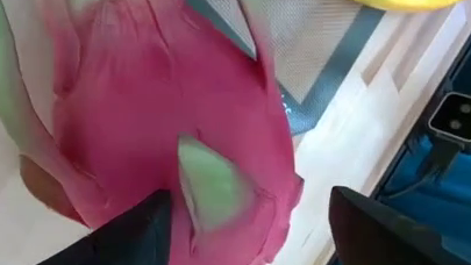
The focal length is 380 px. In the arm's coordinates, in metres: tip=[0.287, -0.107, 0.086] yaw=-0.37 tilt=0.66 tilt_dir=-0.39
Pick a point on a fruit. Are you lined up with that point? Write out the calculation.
Fruit: pixel (165, 136)
Spot straight below the gripper: (221, 188)
Gap right in the image ≈ -0.012 m
Gap up in the image ≈ 0.017 m
Image right, in the arm's axes = (cos(yaw), sin(yaw)) = (cos(-0.37), sin(-0.37)) = (0.932, -0.362)
Image up, in the arm's axes = (-sin(yaw), cos(yaw)) = (0.362, 0.932)
Move = gap right × image right + gap up × image up = -0.012 × (0.932, -0.362) + 0.017 × (0.362, 0.932) = (-0.005, 0.020) m
New position = tip + move = (0.287, -0.107) + (-0.005, 0.020) = (0.282, -0.087) m
Distance to move = √((-0.005)² + 0.020²) = 0.021 m
Lined up (within 0.02 m)? 0.021 ≥ 0.02, so no
